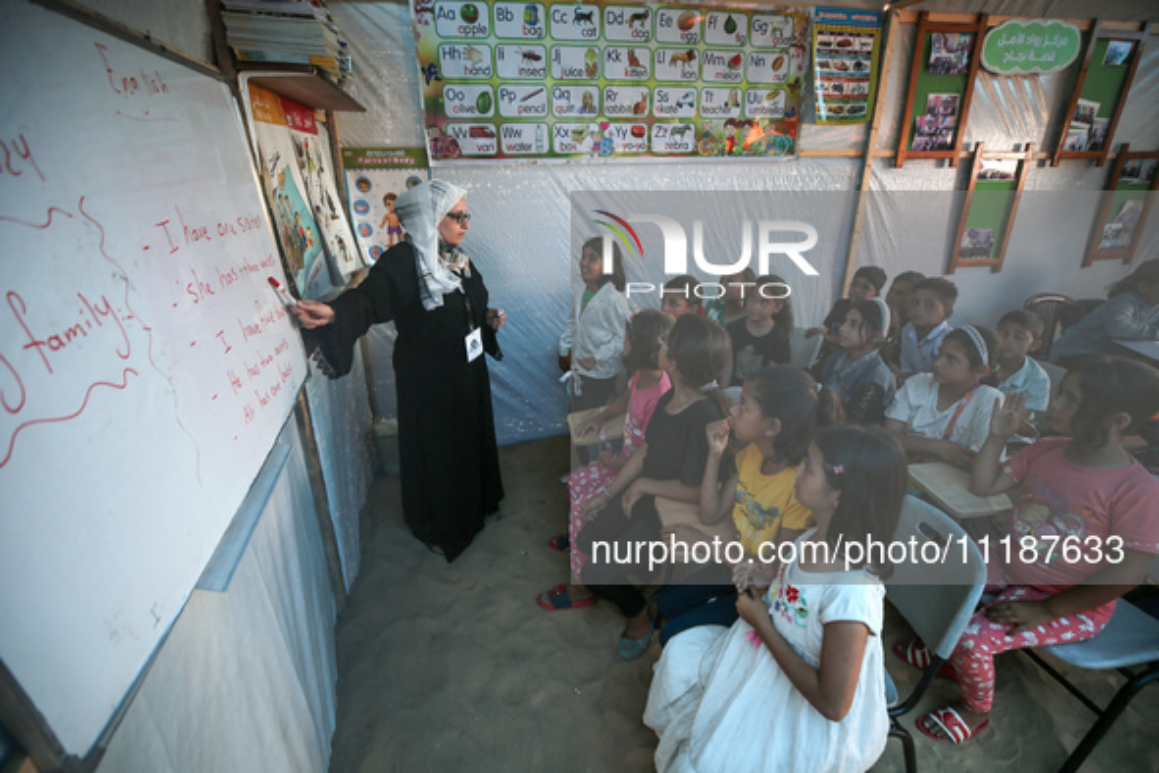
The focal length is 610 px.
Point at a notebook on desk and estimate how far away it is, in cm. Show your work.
Location: (956, 491)
Edge pixels: (910, 467), (1005, 511)
Apparent span = √((1005 − 910)² + (511 − 467)²) = 105 px
Physical span ≈ 25.3 cm
Depth = focal length × physical span ÷ apparent span = 610 × 25.3 ÷ 105 = 147.0 cm
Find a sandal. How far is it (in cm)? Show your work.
Location: (948, 726)
Edge pixels: (916, 722), (985, 728)
Apparent span = √((985 − 916)² + (728 − 722)²) = 69 px
Physical span ≈ 16.9 cm
Depth = focal length × physical span ÷ apparent span = 610 × 16.9 ÷ 69 = 149.4 cm
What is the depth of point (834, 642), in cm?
104.2
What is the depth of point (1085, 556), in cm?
134.4
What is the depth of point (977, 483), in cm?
149.3
